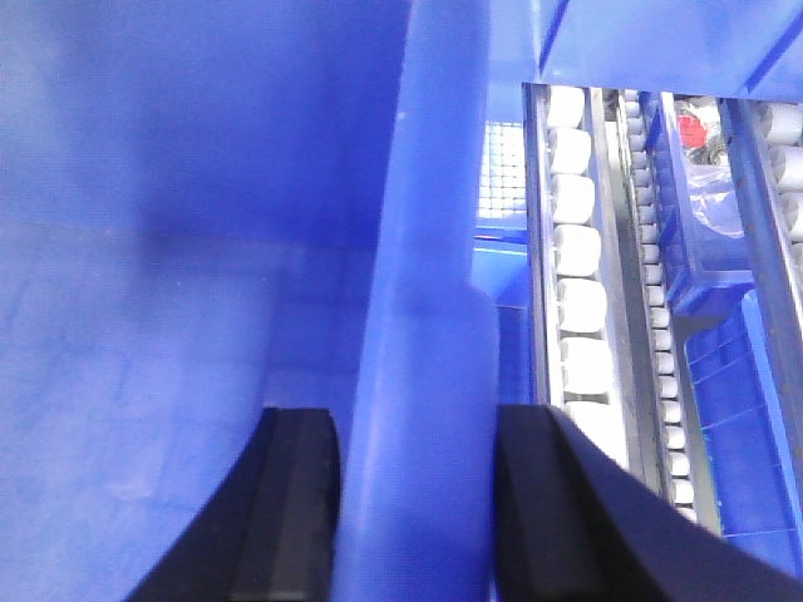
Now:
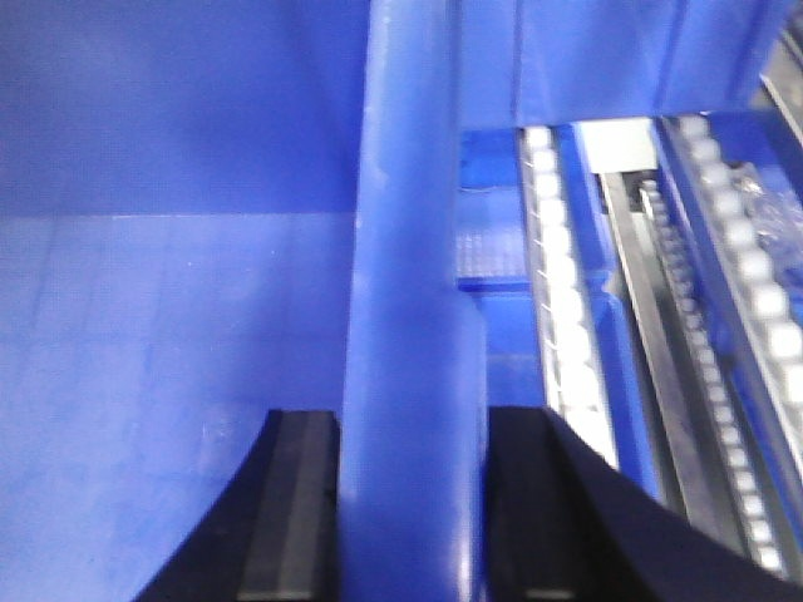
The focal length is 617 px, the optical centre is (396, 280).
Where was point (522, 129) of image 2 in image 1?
[546, 86]
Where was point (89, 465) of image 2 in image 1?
out of view
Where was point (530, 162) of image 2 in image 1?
[552, 146]
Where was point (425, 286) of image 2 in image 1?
moved
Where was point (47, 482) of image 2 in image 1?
out of view
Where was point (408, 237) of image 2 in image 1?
moved
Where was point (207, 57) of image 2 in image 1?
out of view
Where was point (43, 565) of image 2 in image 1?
out of view
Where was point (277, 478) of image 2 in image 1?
on the gripper
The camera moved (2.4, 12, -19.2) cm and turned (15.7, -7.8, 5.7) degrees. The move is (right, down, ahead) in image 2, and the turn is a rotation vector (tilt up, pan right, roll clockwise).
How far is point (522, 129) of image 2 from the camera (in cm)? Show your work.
In image 1: (546, 86)
Lens distortion: small
Without the rotation = (546, 86) rotated by (-15.7, 7.8, -5.7) degrees = (617, 239)
Parallax in y = 239 - 129 = 110 px
Pixels from centre = 239 - 280 = -41 px
Depth = (focal length · move down - pixels from centre · move ahead) / parallax = (617 · 12 - (-41) · (-19.2)) / 110 = (7404 - 787.2) / 110 = 6616.8 / 110 = 60.2 cm
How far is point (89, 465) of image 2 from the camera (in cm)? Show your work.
In image 1: out of view, so can't triangulate
Depth by eye ≈ 27.1 cm
